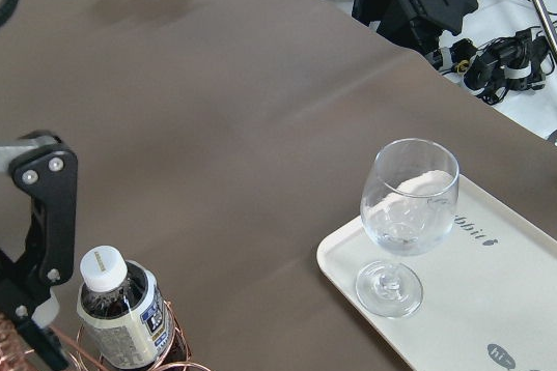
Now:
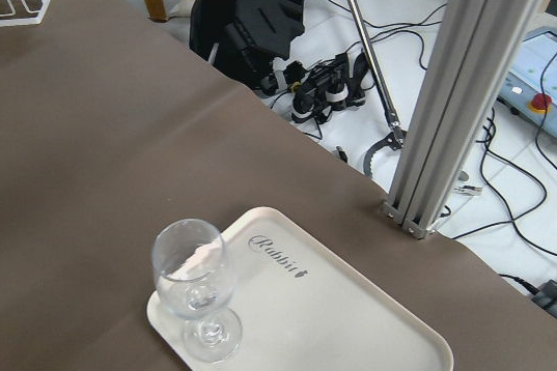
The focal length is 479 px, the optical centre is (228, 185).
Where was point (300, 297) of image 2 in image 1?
[490, 266]
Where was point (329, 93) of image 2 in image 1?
[509, 69]
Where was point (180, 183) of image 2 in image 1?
[347, 141]
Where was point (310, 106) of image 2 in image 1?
[485, 81]
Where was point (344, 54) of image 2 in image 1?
[528, 30]
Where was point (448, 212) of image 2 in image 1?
out of view
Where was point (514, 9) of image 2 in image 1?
out of view
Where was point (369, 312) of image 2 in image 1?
out of view
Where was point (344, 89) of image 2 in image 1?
[528, 66]
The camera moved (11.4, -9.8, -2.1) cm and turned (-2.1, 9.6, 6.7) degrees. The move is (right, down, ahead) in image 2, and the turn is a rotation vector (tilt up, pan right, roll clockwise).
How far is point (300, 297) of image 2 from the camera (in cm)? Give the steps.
Match in image 1: (490, 266)
Lens distortion: small
Corrected for the turn = (490, 266) rotated by (2.1, -9.6, -6.7) degrees = (399, 219)
Shift in x = 399 - 300 = 99 px
Pixels from centre = 399 - 228 = 171 px
Depth = (focal length × move right - pixels from centre × move ahead) / shift = (479 × 11.4 - 171 × (-2.1)) / 99 = (5460.6 - (-359.1)) / 99 = 5819.7 / 99 = 58.8 cm
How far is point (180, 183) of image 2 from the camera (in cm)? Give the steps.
Match in image 1: (347, 141)
Lens distortion: small
Corrected for the turn = (347, 141) rotated by (2.1, -9.6, -6.7) degrees = (258, 116)
Shift in x = 258 - 180 = 78 px
Pixels from centre = 258 - 228 = 30 px
Depth = (focal length × move right - pixels from centre × move ahead) / shift = (479 × 11.4 - 30 × (-2.1)) / 78 = (5460.6 - (-63)) / 78 = 5523.6 / 78 = 70.8 cm
